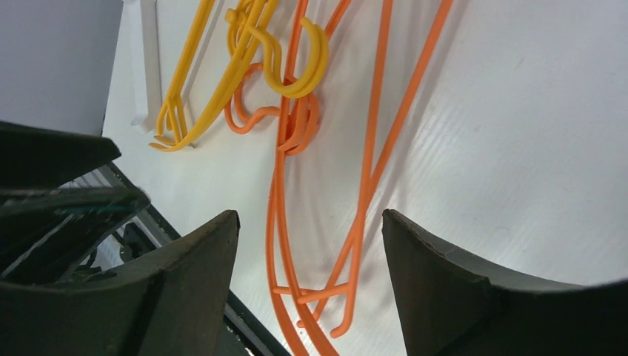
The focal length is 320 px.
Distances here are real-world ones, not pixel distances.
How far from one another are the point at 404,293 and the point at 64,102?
24.54 inches

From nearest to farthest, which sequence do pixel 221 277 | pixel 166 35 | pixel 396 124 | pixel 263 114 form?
pixel 221 277 < pixel 396 124 < pixel 263 114 < pixel 166 35

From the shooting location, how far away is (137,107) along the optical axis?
41.0 cm

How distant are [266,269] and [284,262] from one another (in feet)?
0.18

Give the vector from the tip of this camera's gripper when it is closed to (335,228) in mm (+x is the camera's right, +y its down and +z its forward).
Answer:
(22, 27, 136)

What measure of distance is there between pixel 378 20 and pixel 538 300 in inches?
9.49

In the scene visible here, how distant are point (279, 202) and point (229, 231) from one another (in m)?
0.16

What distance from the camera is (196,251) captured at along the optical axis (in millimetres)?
96

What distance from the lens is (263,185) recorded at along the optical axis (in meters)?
0.33

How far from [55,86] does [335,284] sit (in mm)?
534

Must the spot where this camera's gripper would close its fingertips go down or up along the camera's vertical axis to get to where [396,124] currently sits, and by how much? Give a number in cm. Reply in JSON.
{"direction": "up", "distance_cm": 5.7}

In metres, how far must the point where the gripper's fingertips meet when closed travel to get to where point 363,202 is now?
0.10

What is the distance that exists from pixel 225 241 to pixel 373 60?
18.7cm

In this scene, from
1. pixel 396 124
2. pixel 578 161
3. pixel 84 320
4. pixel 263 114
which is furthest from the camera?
pixel 263 114

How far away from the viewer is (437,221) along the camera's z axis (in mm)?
235

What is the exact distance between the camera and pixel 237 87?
318 millimetres

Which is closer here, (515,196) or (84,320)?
(84,320)

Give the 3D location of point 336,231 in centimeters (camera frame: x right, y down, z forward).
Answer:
(2.1, 4.7, 28.5)

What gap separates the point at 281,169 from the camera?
0.937ft

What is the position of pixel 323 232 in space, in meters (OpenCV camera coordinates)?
(0.010, 0.049, 0.293)

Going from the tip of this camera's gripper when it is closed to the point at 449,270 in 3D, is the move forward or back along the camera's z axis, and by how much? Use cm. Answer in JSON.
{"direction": "back", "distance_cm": 7.0}

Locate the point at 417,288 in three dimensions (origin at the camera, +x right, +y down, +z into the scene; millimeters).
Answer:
(33, 35, 101)

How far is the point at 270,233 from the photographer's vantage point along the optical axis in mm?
314

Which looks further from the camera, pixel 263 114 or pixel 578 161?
pixel 263 114

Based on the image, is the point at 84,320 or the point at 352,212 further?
the point at 352,212

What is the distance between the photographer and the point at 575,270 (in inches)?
7.62

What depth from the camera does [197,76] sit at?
1.202ft
